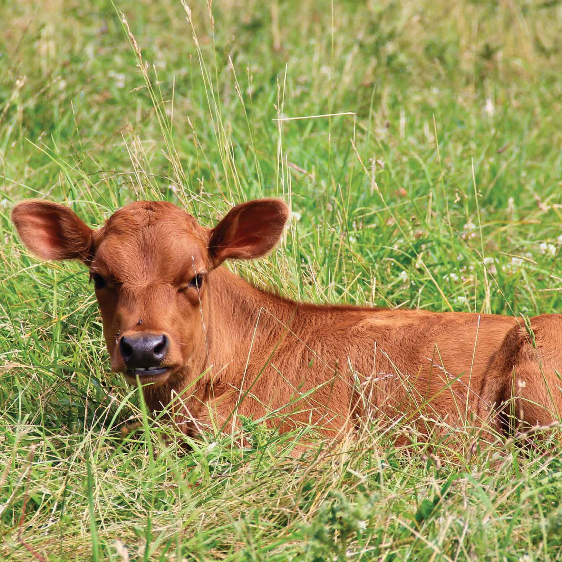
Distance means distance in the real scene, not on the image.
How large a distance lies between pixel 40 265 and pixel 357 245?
2.02 meters

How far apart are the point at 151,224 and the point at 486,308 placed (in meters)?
2.60

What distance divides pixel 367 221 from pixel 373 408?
350 centimetres

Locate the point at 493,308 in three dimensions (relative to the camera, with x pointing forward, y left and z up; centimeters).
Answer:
(1032, -128, -17)

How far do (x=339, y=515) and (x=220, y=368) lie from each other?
239cm

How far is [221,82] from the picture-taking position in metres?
14.6

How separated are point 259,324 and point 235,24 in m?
7.78

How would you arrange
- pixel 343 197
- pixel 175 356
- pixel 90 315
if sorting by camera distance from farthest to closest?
pixel 343 197 → pixel 90 315 → pixel 175 356

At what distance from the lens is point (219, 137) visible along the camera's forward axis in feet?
35.7

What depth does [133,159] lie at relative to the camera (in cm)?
1219

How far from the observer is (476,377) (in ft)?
27.9

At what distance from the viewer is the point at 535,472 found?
22.0 ft

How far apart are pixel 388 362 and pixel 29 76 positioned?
21.0 feet

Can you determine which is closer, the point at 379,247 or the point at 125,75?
the point at 379,247

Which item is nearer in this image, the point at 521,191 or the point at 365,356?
the point at 365,356

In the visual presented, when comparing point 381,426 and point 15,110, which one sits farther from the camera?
point 15,110

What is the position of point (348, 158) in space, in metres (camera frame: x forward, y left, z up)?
(12.96, -0.51, 0.93)

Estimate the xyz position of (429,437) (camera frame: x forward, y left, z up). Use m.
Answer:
(7.90, -0.68, -0.72)

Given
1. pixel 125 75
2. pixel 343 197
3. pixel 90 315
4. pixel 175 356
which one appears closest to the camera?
pixel 175 356

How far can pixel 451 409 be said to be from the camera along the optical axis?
8.42m

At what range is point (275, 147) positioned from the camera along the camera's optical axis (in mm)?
12468

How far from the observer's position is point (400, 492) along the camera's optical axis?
6704 mm

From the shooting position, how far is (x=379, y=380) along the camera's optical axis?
8665 mm
